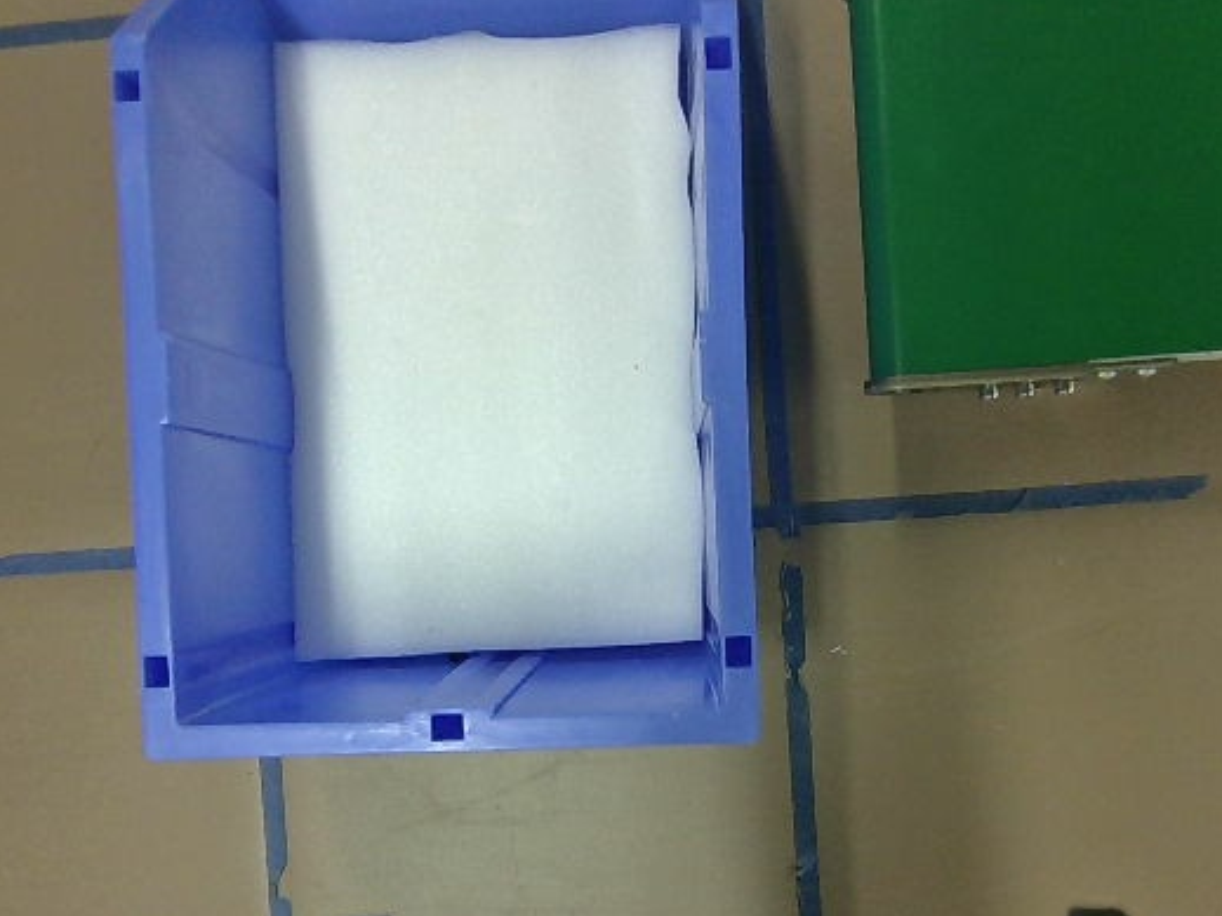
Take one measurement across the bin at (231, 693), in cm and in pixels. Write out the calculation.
True span ~ 20.2 cm
Edges: (127, 372), (746, 353)
Span in pixels = sqrt((746 - 127)**2 + (372 - 353)**2) = 619 px
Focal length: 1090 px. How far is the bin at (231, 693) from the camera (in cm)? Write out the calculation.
Distance = focal length * true span / span in pixels = 1090 * 20.2 / 619 = 35.6 cm
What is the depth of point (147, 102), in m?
0.358
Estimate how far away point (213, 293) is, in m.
0.397
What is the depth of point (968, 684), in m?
0.477
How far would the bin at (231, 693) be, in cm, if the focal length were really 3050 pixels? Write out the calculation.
Distance = focal length * true span / span in pixels = 3050 * 20.2 / 619 = 99.5 cm
